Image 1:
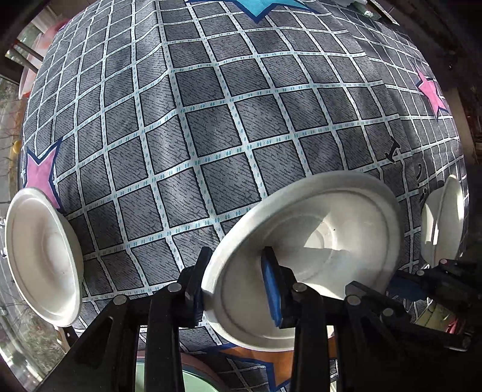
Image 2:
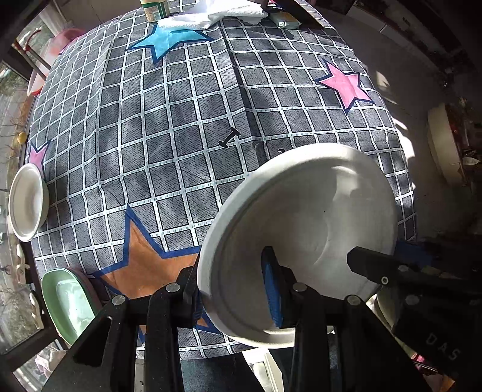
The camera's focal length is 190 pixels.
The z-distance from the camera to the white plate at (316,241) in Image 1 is 12.1 cm.
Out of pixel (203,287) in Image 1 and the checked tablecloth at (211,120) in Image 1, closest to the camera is pixel (203,287) in Image 1.
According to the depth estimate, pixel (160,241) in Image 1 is 13.4 cm from the camera.
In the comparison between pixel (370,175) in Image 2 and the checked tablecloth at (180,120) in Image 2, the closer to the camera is pixel (370,175) in Image 2.
